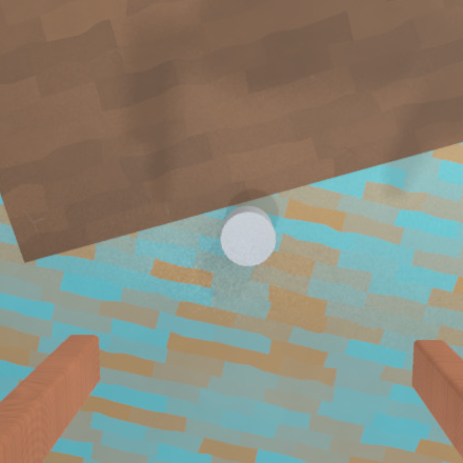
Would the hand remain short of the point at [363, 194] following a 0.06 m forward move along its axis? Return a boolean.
True
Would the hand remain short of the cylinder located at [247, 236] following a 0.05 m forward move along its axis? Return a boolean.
True
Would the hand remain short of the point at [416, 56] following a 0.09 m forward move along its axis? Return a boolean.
True
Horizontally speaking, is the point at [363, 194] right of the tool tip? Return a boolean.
True
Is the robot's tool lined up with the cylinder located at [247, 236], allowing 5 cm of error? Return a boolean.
True
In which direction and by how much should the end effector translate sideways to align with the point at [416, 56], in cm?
9.2 to the right
